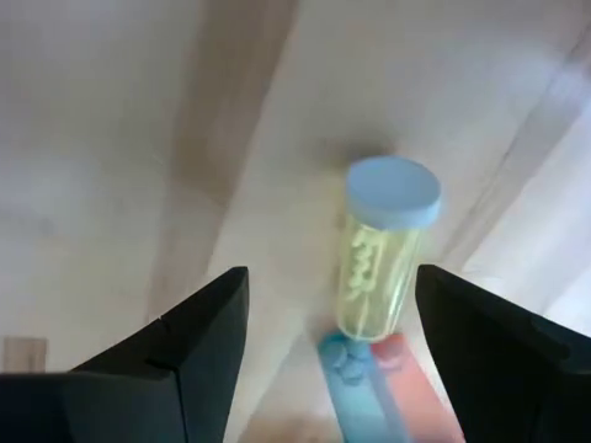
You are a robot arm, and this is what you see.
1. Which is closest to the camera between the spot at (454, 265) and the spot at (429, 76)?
the spot at (429, 76)
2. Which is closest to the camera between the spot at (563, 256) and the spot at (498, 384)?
the spot at (498, 384)
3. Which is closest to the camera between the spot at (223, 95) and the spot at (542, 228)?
the spot at (223, 95)
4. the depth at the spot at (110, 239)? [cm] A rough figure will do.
about 11 cm
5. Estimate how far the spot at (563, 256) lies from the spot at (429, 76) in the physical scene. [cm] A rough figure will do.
about 12 cm
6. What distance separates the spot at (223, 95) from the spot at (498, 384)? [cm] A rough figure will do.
about 8 cm
